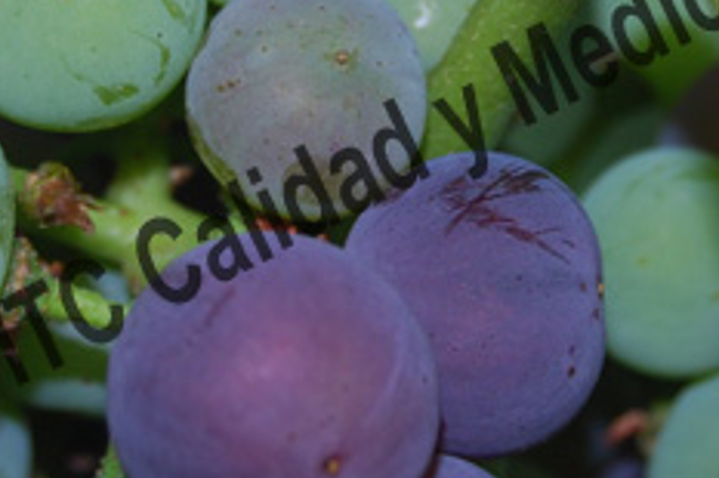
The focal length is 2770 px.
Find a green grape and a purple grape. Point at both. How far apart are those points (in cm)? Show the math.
Green grape: pixel (63, 1), depth ≈ 12.8 cm
Purple grape: pixel (495, 294), depth ≈ 12.5 cm
Gap in the image plane ≈ 2.4 cm
Depth gap = 12.8 − 12.5 = 0.3 cm
Distance = √(gap in the image plane² + depth gap²) = √(2.4² + 0.3²) = 2.4 cm
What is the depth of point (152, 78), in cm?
13.0
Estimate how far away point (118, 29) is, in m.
0.128
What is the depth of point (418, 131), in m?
0.130
